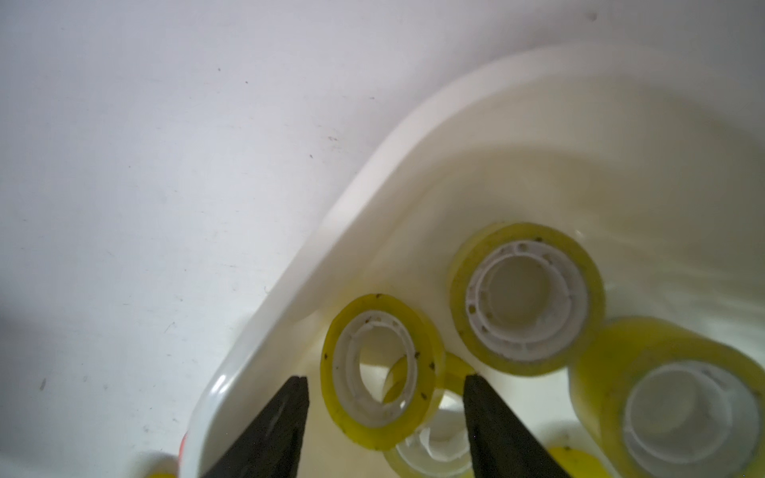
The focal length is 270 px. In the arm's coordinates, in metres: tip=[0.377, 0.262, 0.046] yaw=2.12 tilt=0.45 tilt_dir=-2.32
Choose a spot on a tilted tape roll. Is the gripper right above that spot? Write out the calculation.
Tilted tape roll: pixel (379, 304)
Going straight down, the gripper lands at: (393, 349)
Gap right in the picture ≈ -0.004 m
Gap up in the picture ≈ 0.025 m
Picture right, in the arm's axes = (cos(yaw), sin(yaw)) = (cos(2.12), sin(2.12)) = (-0.522, 0.853)
Picture up, in the arm's axes = (-sin(yaw), cos(yaw)) = (-0.853, -0.522)
Move = gap right × picture right + gap up × picture up = -0.004 × (-0.522, 0.853) + 0.025 × (-0.853, -0.522) = (-0.019, -0.016) m
Goal = tip + move = (0.377, 0.262) + (-0.019, -0.016) = (0.358, 0.246) m
Distance to move = √((-0.019)² + (-0.016)²) = 0.025 m
Lined up (within 0.02 m)? 0.025 ≥ 0.02, so no
